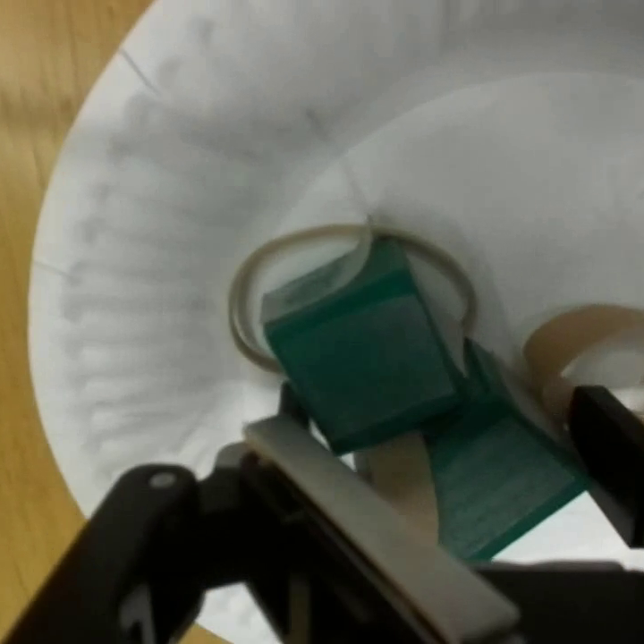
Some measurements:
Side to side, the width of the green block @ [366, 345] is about 3.4 cm.
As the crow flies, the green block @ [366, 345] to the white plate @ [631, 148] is 7.0 cm.
